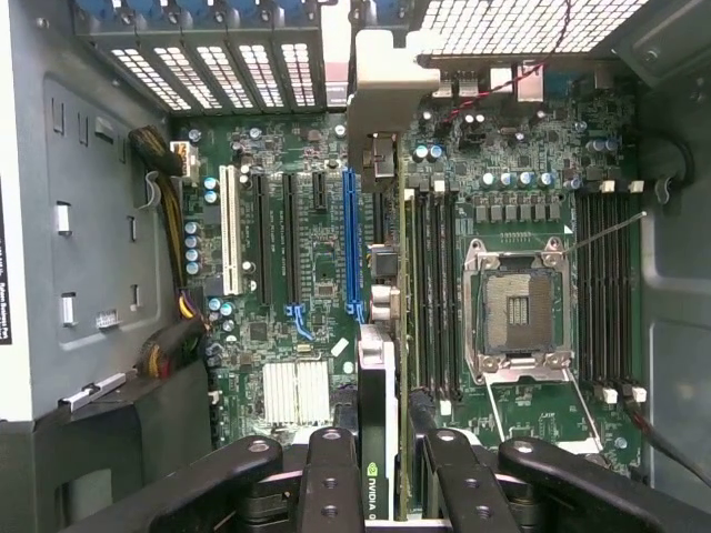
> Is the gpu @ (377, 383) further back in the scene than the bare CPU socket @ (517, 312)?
nope
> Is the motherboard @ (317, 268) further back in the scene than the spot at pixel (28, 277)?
yep
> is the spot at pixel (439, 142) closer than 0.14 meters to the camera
nope
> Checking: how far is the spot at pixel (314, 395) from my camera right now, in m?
0.301 meters
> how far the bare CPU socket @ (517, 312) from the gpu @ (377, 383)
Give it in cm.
20.6 centimeters
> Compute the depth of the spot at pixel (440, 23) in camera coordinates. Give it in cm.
23.3 centimeters
